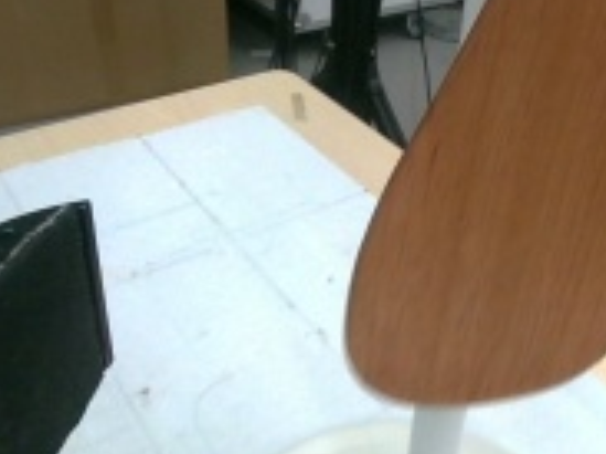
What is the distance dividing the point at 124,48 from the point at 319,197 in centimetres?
162.9

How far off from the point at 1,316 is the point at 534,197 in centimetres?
12.6

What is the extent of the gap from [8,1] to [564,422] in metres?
1.87

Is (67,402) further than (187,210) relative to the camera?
No

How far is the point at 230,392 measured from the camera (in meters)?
0.45

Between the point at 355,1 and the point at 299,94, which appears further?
the point at 355,1

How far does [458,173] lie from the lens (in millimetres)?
162

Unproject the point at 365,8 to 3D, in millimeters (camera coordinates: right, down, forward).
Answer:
(141, -483, 1566)

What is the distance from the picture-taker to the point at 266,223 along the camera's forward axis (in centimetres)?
59.5

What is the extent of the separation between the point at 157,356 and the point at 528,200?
0.36 meters

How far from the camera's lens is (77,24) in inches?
78.82

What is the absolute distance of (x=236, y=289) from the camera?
53.0 centimetres

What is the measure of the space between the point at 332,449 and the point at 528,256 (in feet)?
0.84

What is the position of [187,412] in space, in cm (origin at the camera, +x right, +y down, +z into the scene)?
(-6.7, 11.0, 44.0)

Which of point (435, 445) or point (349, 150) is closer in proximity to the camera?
point (435, 445)

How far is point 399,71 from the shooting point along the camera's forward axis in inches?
97.92

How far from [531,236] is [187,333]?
14.01 inches

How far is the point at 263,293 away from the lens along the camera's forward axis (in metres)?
0.53

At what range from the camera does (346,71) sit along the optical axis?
5.406 feet

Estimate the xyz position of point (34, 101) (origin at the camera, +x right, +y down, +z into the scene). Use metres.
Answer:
(-0.743, -0.354, 2.074)

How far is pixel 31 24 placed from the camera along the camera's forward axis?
1957mm

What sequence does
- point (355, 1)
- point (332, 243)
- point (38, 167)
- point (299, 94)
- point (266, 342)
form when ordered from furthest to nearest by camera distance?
point (355, 1)
point (299, 94)
point (38, 167)
point (332, 243)
point (266, 342)

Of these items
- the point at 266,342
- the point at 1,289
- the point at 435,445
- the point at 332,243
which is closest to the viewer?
the point at 1,289
